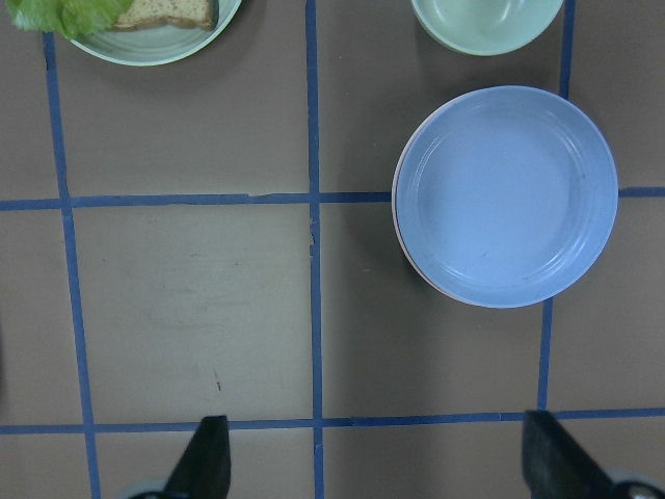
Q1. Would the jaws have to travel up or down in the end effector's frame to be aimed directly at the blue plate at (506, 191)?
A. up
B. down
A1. A. up

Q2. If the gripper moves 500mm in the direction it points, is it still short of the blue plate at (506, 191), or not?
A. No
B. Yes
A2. A. No

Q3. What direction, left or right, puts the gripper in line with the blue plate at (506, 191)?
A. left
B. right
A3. B. right

